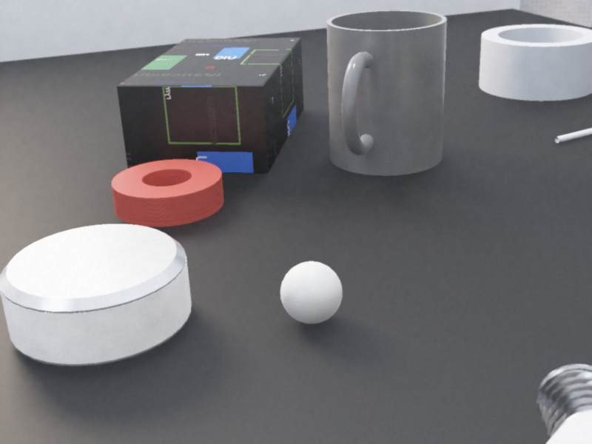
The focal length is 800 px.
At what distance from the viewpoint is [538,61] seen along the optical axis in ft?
2.28

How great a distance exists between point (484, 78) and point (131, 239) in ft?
1.51

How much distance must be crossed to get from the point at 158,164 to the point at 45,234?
0.09 metres

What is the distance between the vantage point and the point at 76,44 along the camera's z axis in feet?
3.23

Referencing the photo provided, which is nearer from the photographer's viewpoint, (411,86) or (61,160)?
(411,86)

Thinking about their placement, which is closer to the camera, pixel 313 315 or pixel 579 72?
pixel 313 315

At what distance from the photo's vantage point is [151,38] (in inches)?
39.76

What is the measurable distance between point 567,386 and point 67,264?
0.22 m

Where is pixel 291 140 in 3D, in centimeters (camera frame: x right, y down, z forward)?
(-0.4, -6.5, 63.5)

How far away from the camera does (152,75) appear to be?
58.1 cm

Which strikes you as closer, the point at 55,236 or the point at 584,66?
the point at 55,236

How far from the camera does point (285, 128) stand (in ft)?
2.06

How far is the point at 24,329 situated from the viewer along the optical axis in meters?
0.35

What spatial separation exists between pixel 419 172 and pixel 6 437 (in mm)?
339

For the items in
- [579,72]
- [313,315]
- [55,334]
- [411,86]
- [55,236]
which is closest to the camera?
[55,334]

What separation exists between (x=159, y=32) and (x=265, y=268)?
656 mm

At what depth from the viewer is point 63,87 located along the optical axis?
829 millimetres

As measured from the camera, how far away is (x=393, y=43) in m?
0.52

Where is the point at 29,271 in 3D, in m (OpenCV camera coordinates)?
(-0.120, 0.022, 0.361)

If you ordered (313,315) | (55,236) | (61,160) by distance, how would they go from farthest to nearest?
1. (61,160)
2. (55,236)
3. (313,315)

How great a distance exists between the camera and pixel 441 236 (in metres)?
0.46

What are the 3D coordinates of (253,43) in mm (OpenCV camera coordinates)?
(-36, -151, 674)

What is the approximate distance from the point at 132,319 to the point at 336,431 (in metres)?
0.10
